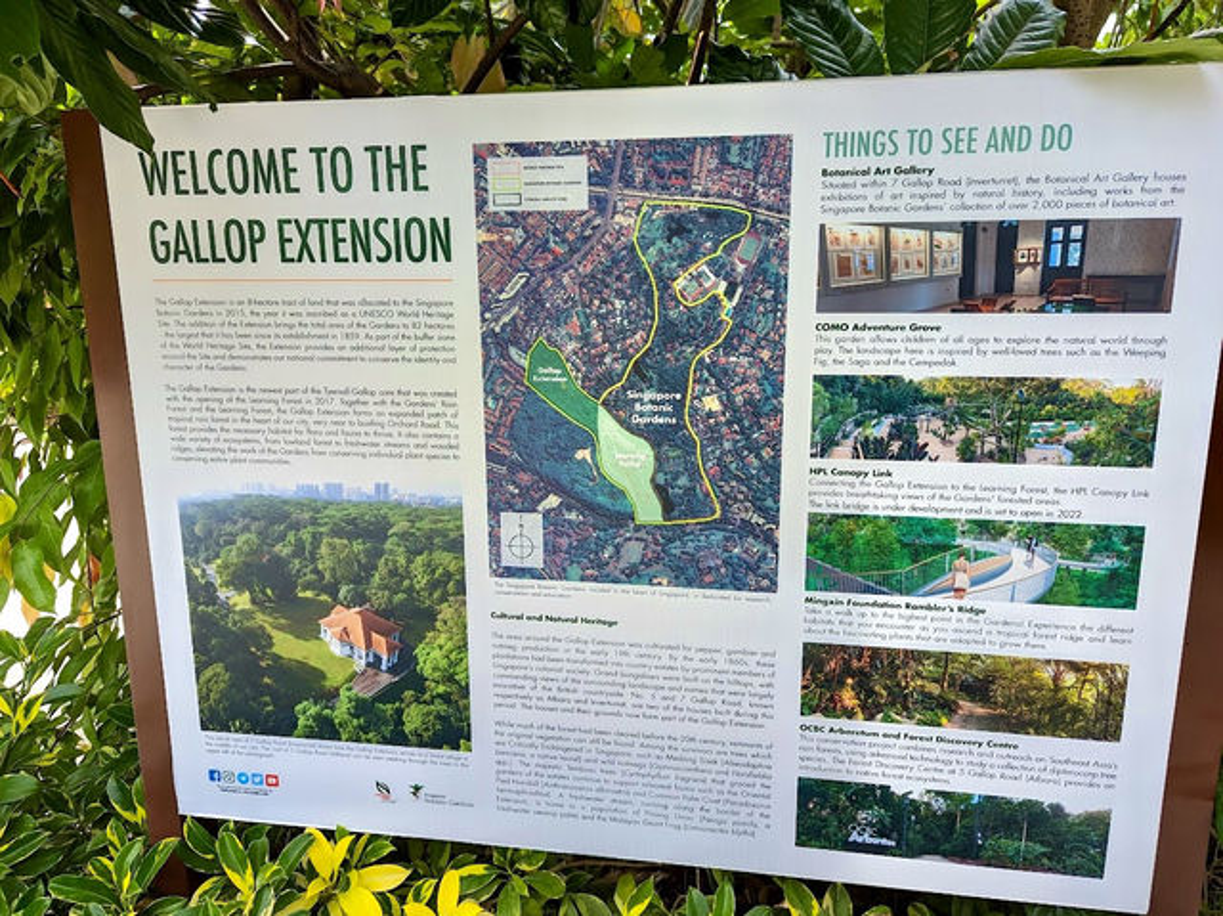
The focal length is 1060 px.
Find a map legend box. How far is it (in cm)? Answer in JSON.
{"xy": [539, 184], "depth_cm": 108.9}
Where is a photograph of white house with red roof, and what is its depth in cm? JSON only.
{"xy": [331, 612], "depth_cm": 122.1}
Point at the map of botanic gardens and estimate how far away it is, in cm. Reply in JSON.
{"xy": [633, 358], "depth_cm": 111.0}
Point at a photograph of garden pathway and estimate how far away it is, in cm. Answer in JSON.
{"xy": [983, 555], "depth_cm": 108.9}
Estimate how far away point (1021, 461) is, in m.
1.06
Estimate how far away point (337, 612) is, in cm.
121.9
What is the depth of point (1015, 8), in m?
1.04
